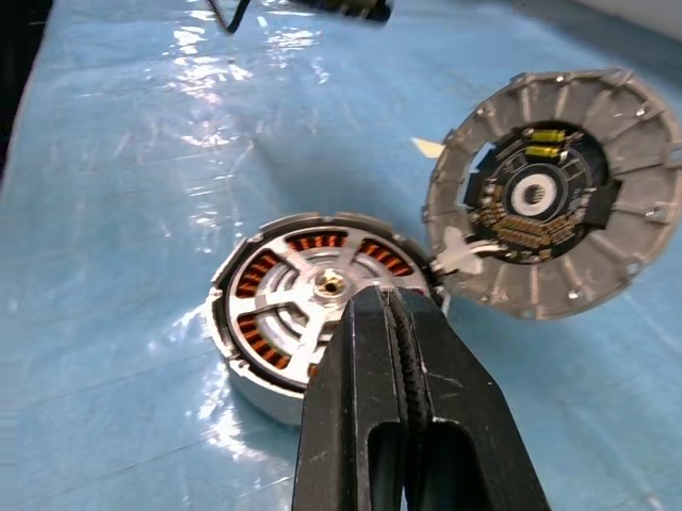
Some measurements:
What's the spatial distance between pixel [453, 357] and pixel [401, 159] (centimeters)? The distance is about 24.1 cm.
What's the spatial distance between pixel [44, 243] and pixel [636, 467] (centimeters)? The distance is about 29.6 cm.
What's the spatial distance between pixel [375, 247] and pixel [401, 87] (centimeters)? The distance is about 24.4 cm.
When you look at this picture and think about how far things are from the camera, which would you say is nearer, pixel [401, 87] or pixel [453, 357]? That's pixel [453, 357].
is the camera less than 9 cm away from pixel [375, 247] Nope
When you look at this picture and think about how far things are from the camera, which would you say is nearer, pixel [307, 110] or pixel [636, 467]? The nearer one is pixel [636, 467].
How far does the camera sit from pixel [401, 159] (centimeters)? It's 29.5 cm away.
